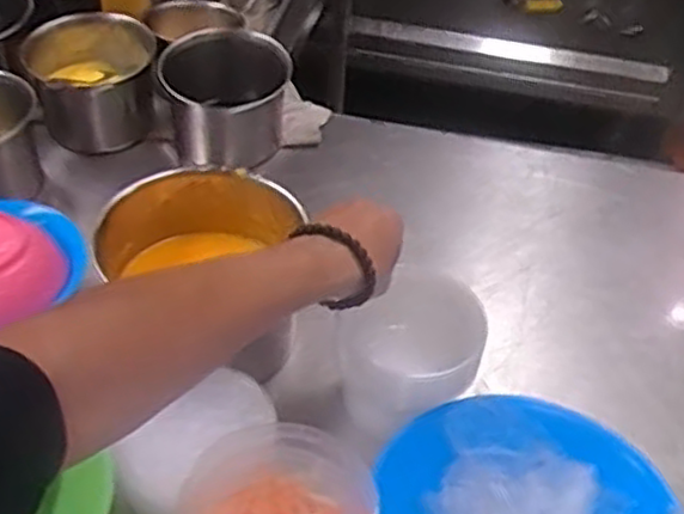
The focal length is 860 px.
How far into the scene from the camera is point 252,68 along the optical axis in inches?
38.56

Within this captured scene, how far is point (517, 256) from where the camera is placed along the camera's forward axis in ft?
2.895

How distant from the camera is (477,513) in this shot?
2.061ft

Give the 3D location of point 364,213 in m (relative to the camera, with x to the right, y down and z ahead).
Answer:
(0.016, -0.032, 0.634)

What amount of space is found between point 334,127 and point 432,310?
12.88 inches

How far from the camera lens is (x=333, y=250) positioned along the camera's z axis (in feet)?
1.915

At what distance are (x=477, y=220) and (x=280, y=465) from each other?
432mm

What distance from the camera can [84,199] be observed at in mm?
911

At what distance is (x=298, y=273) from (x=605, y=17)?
150.6 centimetres

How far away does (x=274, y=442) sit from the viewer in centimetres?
56.2

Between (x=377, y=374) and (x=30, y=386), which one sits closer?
(x=30, y=386)

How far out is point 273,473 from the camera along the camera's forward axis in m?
0.562

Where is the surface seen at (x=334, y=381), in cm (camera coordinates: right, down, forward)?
(-0.7, 10.9, 75.3)

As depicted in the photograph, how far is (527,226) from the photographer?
3.012ft

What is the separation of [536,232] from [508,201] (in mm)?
50

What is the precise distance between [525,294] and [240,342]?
1.341 ft

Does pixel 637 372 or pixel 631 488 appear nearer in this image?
pixel 631 488

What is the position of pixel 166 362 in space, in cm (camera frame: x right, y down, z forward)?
(-9.6, 5.8, 47.0)

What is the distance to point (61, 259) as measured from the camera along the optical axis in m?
0.719

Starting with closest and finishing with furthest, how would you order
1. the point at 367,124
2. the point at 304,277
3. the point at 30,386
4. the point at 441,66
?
the point at 30,386 → the point at 304,277 → the point at 367,124 → the point at 441,66

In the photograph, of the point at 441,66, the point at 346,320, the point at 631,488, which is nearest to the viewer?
the point at 631,488

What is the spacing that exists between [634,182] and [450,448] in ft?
1.516

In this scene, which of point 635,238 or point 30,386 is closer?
point 30,386
